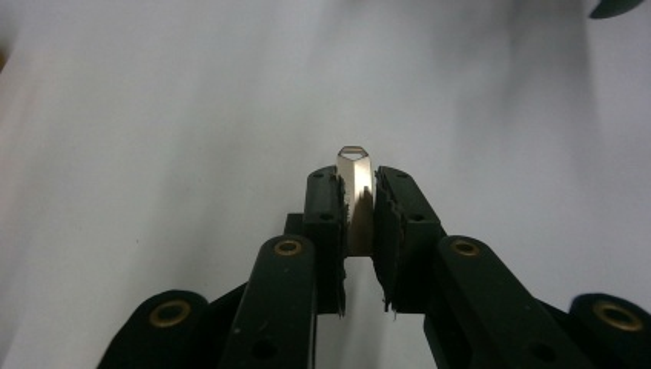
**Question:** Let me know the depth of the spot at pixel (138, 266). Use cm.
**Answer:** 13.4 centimetres

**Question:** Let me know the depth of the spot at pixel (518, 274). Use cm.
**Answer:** 12.9 centimetres

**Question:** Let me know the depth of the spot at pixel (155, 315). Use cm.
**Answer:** 5.7 centimetres

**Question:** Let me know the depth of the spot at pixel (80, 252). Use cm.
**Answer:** 13.7 centimetres

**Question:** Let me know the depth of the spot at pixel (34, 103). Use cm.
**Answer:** 16.2 centimetres

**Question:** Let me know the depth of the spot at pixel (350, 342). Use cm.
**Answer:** 12.3 centimetres

